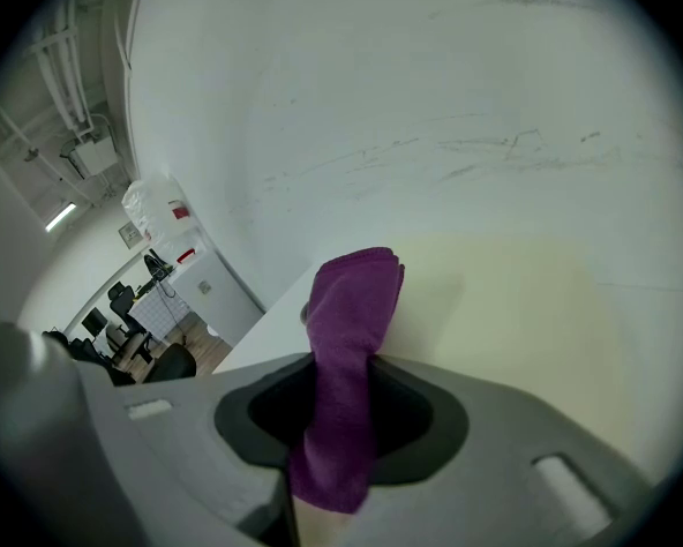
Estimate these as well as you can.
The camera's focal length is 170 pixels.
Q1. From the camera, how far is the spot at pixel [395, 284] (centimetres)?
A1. That's 11.0 centimetres.

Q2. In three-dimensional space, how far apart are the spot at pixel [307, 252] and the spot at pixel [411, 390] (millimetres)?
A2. About 354 millimetres.

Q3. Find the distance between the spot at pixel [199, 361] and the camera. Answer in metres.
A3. About 1.475 metres from the camera.

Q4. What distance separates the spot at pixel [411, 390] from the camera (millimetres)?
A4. It's 66 millimetres away.

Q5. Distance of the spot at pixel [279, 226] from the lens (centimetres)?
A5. 38.2 centimetres or so.

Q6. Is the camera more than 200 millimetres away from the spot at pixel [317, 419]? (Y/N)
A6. N

